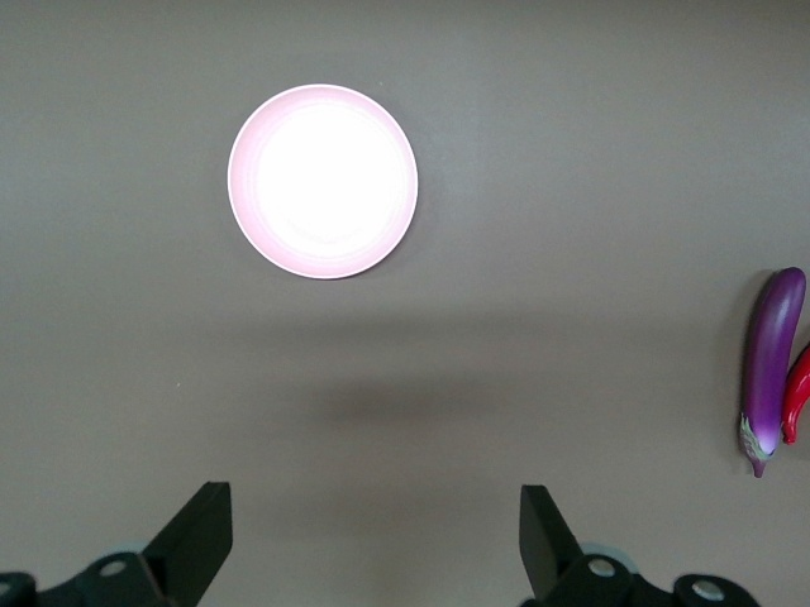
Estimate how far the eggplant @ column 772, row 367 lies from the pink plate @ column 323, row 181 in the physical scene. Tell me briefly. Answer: Just about 53.9 cm.
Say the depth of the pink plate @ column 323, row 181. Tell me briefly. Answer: 52.5 cm or so.
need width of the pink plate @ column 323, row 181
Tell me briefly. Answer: Around 19.8 cm, I'd say.
